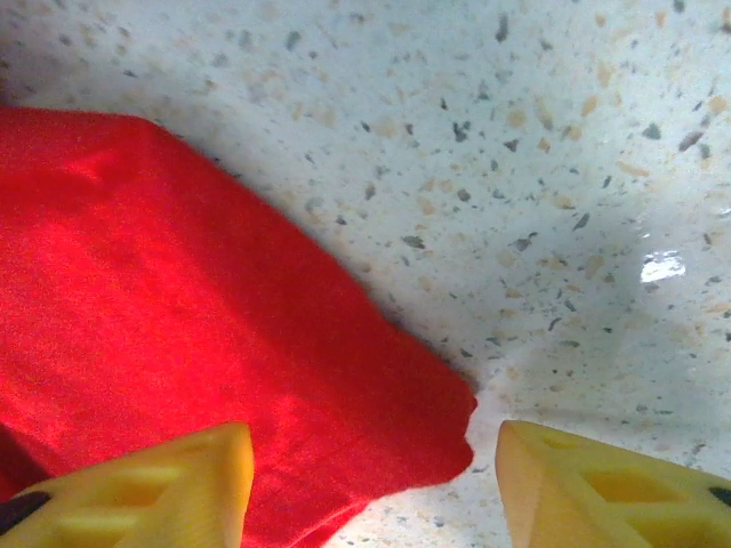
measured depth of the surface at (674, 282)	8.0 cm
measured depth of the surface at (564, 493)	6.3 cm
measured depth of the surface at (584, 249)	8.2 cm
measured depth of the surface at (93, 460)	14.2 cm
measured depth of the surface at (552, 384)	9.5 cm
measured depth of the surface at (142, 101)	9.3 cm
